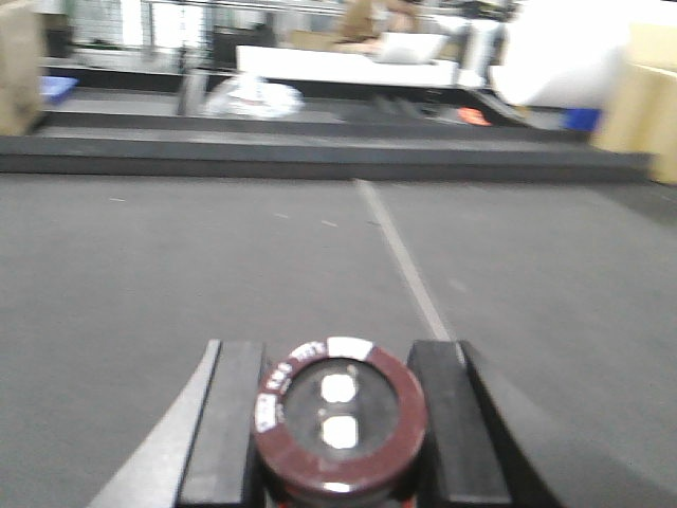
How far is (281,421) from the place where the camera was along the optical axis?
0.090 m

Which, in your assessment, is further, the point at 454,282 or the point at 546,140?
the point at 546,140

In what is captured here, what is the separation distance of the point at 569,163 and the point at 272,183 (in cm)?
70.0

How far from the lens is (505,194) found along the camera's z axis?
1.134 meters

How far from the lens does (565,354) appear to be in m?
0.699

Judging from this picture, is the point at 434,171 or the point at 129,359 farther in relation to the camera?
the point at 434,171

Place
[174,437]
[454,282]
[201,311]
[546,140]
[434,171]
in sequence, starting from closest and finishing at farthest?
[174,437] < [201,311] < [454,282] < [434,171] < [546,140]

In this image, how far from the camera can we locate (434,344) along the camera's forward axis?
4.42 inches

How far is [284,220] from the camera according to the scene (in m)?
0.941

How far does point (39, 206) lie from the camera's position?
90.3 centimetres

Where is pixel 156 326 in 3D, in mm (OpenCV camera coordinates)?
(-231, 115, 669)

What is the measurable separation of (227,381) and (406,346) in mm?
605

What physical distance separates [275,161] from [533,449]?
1062 millimetres

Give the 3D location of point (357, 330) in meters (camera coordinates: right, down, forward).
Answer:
(0.026, 0.126, 0.698)

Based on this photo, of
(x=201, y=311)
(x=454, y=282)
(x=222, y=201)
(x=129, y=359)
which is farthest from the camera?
(x=222, y=201)

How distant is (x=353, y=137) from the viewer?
1.439 meters

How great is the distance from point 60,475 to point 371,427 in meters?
0.504

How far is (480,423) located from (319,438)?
0.028 m

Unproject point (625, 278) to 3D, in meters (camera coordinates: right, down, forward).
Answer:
(0.474, 0.070, 0.866)

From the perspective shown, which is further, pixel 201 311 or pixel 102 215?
pixel 102 215

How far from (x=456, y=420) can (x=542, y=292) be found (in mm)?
784

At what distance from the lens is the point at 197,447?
0.085m

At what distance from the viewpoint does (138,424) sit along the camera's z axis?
53.8cm
